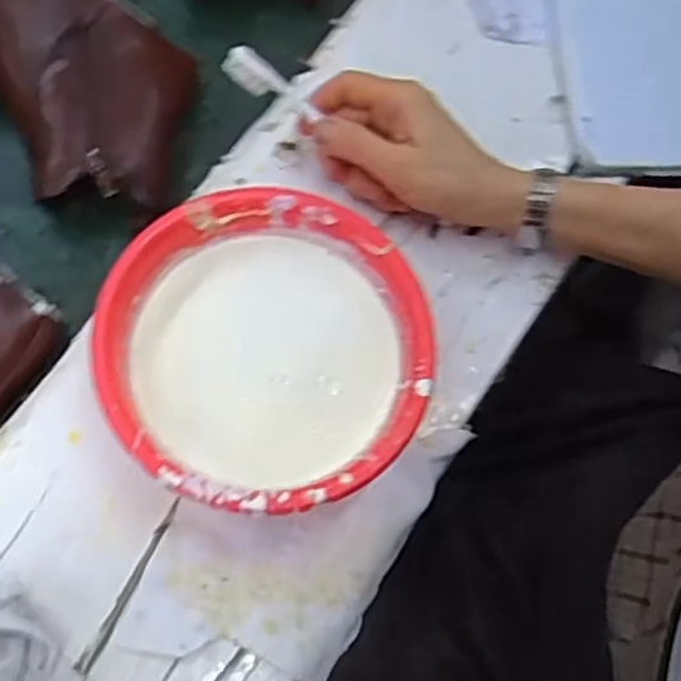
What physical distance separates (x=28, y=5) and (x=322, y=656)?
0.477 m

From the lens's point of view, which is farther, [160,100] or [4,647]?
[160,100]

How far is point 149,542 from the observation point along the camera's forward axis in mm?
445

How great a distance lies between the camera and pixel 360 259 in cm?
46.9

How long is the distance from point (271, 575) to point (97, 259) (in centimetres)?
26.8

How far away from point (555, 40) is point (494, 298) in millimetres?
221

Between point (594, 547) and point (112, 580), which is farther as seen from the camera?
point (594, 547)

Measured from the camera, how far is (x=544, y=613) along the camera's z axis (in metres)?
0.499

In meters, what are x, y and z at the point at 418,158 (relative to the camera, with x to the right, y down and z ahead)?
(0.047, -0.113, 0.492)

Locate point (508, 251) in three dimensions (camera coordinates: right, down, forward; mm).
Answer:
(116, -60, 545)

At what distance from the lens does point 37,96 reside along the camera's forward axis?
52.4cm

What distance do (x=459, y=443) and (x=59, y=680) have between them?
0.932 feet

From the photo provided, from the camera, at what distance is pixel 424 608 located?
1.694ft

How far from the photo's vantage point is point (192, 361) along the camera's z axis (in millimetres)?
432

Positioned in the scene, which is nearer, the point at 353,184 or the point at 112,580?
the point at 112,580

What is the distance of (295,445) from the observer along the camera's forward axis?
431 millimetres

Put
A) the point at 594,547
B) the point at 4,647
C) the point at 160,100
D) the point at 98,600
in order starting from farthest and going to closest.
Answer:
the point at 160,100
the point at 594,547
the point at 98,600
the point at 4,647

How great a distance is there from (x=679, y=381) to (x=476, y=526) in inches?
7.38

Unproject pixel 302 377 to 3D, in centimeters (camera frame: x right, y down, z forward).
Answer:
(-2.4, 2.4, 45.3)

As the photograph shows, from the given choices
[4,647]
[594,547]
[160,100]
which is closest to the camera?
[4,647]

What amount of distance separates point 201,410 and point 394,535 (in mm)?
146

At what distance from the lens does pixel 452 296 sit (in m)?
0.540

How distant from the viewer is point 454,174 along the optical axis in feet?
1.617
